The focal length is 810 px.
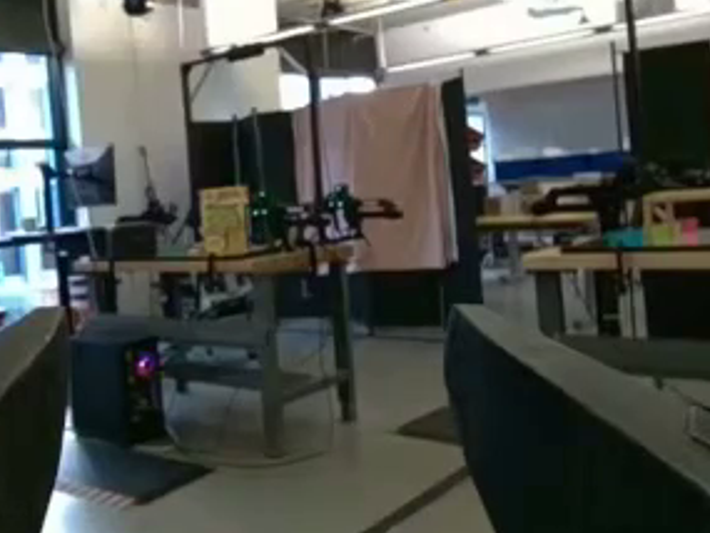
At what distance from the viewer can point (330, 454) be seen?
316.8cm

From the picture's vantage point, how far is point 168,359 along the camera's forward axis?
3.676 metres

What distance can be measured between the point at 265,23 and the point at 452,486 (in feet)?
10.396

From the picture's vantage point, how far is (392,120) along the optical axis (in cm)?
387.9

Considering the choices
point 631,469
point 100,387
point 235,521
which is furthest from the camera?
point 100,387

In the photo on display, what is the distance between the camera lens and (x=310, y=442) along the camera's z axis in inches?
129.74

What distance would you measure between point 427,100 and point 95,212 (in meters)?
2.183

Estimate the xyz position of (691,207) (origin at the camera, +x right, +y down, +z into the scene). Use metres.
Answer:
(1.012, -0.187, 2.713)

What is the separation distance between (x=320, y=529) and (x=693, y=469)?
2.600 m

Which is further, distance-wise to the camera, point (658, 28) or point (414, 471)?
point (658, 28)

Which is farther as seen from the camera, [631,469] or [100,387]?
[100,387]

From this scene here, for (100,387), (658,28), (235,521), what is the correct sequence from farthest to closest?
(658,28), (100,387), (235,521)

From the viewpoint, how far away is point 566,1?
485.2cm

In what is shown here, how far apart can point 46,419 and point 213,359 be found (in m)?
3.694

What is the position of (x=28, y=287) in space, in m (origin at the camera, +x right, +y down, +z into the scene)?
(-2.020, 0.140, 4.799)

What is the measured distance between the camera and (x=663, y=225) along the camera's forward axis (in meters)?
2.542

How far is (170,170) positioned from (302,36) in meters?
1.160

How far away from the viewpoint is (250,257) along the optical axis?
330.8 centimetres

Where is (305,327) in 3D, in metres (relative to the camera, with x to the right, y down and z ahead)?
(-0.246, 0.283, 3.857)

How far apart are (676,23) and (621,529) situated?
15.358 feet

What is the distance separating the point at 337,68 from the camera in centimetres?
506.0

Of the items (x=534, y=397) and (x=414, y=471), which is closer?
(x=534, y=397)

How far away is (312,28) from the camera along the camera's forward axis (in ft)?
15.973
